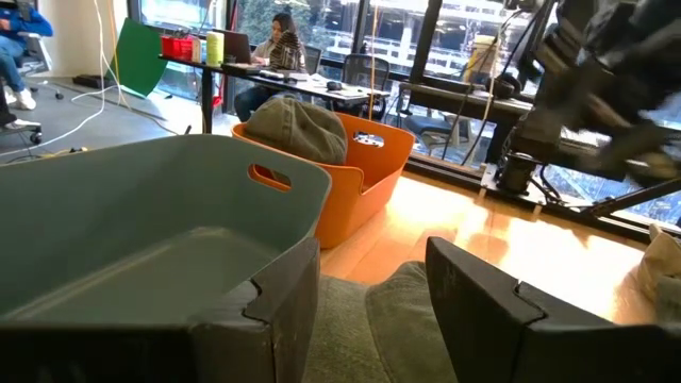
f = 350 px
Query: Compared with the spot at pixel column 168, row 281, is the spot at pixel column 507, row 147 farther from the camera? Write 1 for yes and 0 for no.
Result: 1
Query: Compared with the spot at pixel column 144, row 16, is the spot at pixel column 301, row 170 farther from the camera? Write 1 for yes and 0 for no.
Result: 0
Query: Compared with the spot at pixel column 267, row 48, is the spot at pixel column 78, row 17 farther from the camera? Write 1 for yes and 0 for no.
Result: 1
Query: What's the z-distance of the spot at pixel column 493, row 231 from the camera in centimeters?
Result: 57.3 cm.
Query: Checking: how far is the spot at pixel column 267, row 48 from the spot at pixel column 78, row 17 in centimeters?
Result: 324.0 cm.
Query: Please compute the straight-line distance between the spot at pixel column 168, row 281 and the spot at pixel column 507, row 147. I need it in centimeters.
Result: 63.9 cm.
